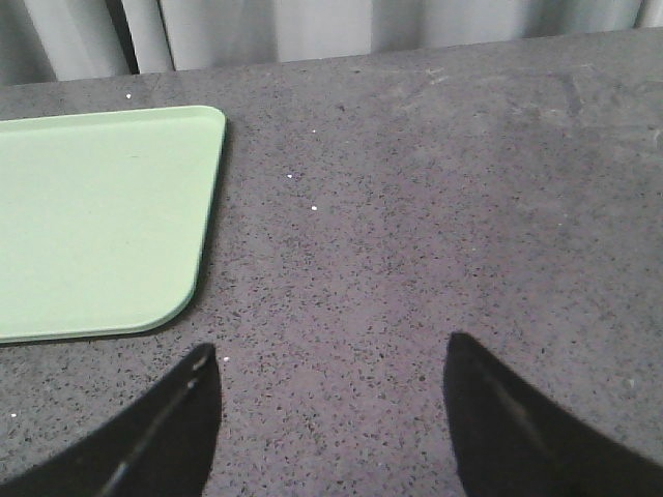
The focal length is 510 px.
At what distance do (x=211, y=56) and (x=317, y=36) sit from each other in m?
0.125

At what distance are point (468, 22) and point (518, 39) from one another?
0.059 meters

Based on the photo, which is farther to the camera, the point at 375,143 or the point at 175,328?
the point at 375,143

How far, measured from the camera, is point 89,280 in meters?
0.362

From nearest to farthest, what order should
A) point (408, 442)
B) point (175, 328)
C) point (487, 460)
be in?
point (487, 460) < point (408, 442) < point (175, 328)

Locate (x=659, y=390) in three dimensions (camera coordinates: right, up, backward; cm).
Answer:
(17.8, -8.3, -27.7)

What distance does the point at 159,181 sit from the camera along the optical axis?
43.8 cm

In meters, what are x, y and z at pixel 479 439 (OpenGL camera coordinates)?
(0.027, -0.037, -0.093)

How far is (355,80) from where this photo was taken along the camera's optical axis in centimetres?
54.5

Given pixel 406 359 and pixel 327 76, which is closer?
pixel 406 359

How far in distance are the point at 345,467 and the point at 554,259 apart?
19.7cm

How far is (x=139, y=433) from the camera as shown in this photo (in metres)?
0.077

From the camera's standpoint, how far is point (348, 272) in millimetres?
353

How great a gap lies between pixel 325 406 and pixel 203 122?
0.320 m

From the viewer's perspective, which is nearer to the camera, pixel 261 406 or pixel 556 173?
pixel 261 406

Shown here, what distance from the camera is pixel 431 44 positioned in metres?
0.608

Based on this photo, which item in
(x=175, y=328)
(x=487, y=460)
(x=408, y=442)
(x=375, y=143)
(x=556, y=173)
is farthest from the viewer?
(x=375, y=143)

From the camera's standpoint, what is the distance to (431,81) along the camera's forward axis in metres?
0.531

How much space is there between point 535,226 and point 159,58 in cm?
45.3

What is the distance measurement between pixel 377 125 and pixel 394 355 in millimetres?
249

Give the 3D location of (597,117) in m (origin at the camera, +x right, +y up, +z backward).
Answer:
(0.241, 0.107, -0.461)

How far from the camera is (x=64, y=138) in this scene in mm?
497

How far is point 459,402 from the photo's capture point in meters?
0.103
